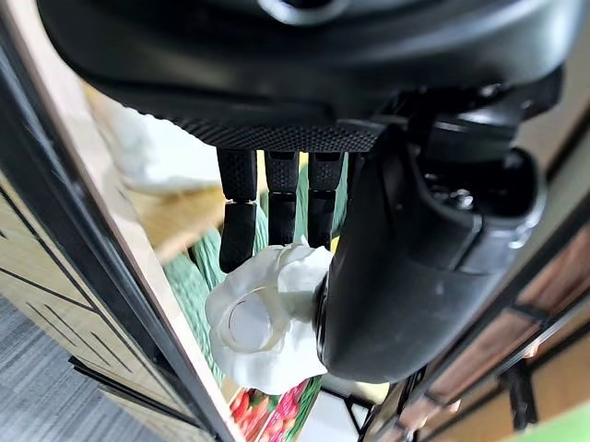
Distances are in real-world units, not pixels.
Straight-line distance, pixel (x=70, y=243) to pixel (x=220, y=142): 21.6 cm.
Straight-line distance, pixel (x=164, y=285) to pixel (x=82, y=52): 24.1 cm.
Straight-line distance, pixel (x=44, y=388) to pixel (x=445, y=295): 121.5 cm.
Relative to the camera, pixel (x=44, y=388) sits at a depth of 82.8 cm.
